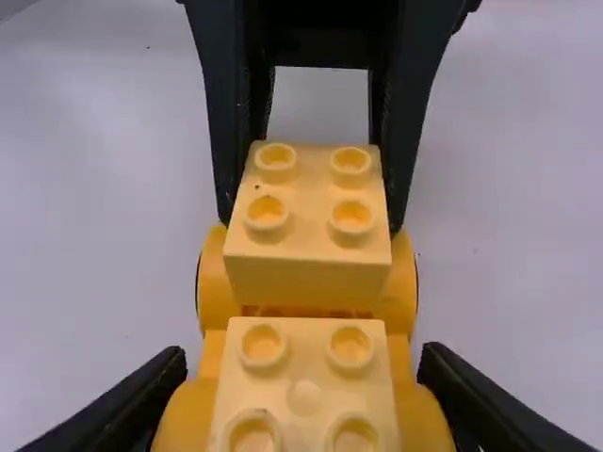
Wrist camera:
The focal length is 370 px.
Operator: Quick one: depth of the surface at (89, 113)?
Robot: 20.4 centimetres
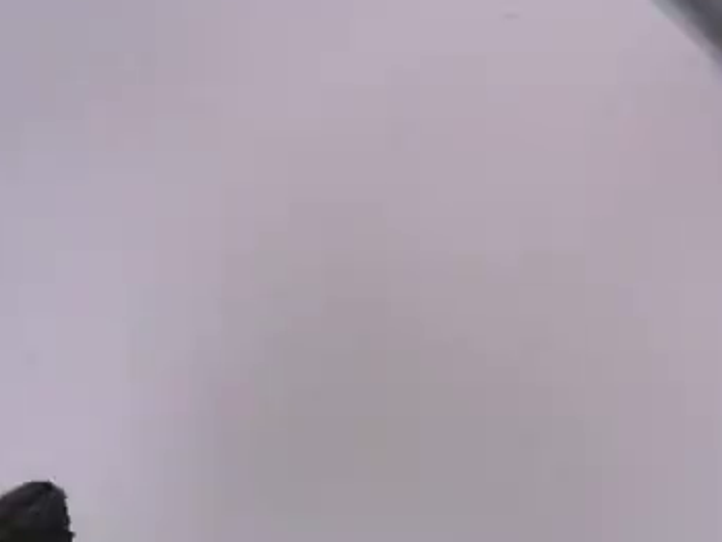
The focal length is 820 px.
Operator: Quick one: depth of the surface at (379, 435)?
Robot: 28.2 centimetres
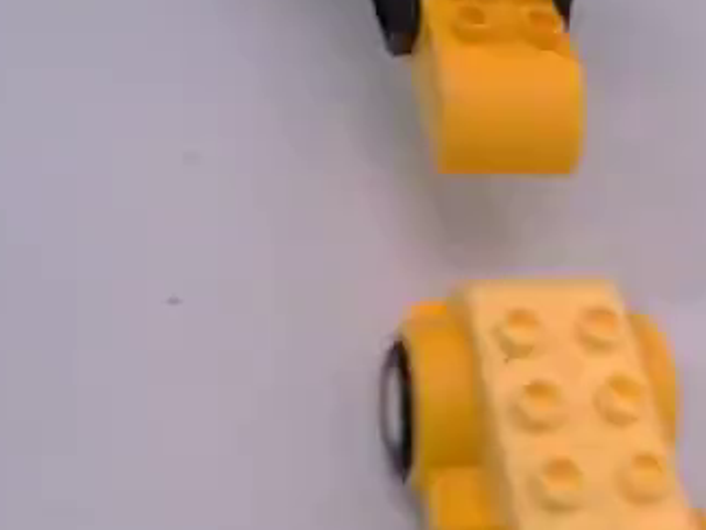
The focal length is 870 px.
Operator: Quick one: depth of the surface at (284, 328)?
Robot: 21.0 centimetres
